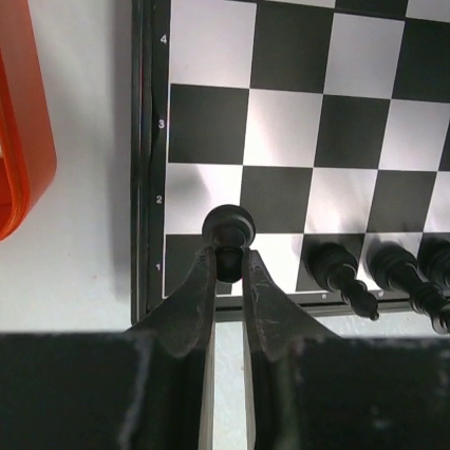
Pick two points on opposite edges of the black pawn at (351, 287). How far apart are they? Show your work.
Actual span ≈ 4.7 cm
Edge pixels: (314, 249), (378, 314)
Apparent span = sqrt((378 - 314)^2 + (314 - 249)^2) = 91 px
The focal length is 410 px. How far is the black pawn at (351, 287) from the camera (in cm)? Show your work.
Distance = focal length * actual span / apparent span = 410 * 4.7 / 91 = 21.2 cm
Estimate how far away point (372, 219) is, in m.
0.22
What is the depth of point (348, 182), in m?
0.21
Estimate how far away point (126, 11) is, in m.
0.18
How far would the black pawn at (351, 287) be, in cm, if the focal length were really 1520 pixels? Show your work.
Distance = focal length * actual span / apparent span = 1520 * 4.7 / 91 = 78.5 cm
